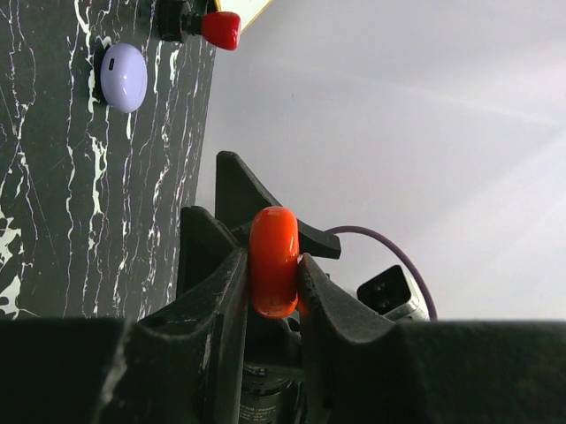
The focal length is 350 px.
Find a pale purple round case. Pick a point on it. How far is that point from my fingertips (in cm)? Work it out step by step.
Where the fingertips would meet: at (272, 258), depth ~ 14.9 cm
Pale purple round case: at (125, 70), depth ~ 24.4 cm
Ahead = object depth - fingertip depth = 24.4 - 14.9 = 9.5 cm
Right of the fingertips ~ -10.6 cm
Down from the fingertips ~ -12.2 cm
Total distance = sqrt(ahead**2 + right**2 + down**2) = sqrt(9.5**2 + (-10.6)**2 + (-12.2)**2) = 18.7 cm
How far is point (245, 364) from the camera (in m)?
0.18
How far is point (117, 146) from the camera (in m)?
0.29
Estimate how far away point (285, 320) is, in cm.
18.3
